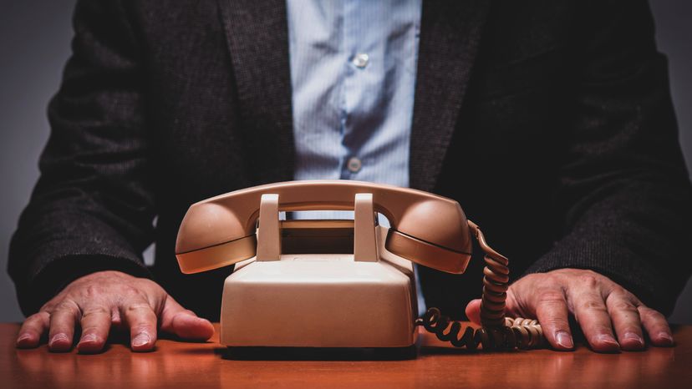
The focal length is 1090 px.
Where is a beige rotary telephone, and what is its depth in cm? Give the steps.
Position in the image: (341, 268)
Endpoints: (175, 245), (539, 325)
Size in the image = sqrt((539 - 175)^2 + (325 - 245)^2) = 373 px
Physical size ≈ 28.3 cm
Distance = focal length * physical size / size in the image = 1090 * 28.3 / 373 = 82.7 cm
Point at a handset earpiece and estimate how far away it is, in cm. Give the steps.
Position in the image: (404, 210)
Endpoints: (180, 225), (466, 220)
Size in the image = sqrt((466 - 180)^2 + (225 - 220)^2) = 286 px
Physical size ≈ 21.9 cm
Distance = focal length * physical size / size in the image = 1090 * 21.9 / 286 = 83.5 cm
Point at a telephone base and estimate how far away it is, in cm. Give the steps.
Position in the image: (320, 302)
Endpoints: (221, 305), (414, 300)
Size in the image = sqrt((414 - 221)^2 + (305 - 300)^2) = 193 px
Physical size ≈ 13.8 cm
Distance = focal length * physical size / size in the image = 1090 * 13.8 / 193 = 77.9 cm
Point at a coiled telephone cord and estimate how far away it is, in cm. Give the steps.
Position in the image: (489, 312)
Endpoints: (472, 222), (491, 349)
Size in the image = sqrt((491 - 472)^2 + (349 - 222)^2) = 128 px
Physical size ≈ 10.2 cm
Distance = focal length * physical size / size in the image = 1090 * 10.2 / 128 = 86.9 cm
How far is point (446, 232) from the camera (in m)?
0.820
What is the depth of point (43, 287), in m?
0.991
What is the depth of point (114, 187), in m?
1.189
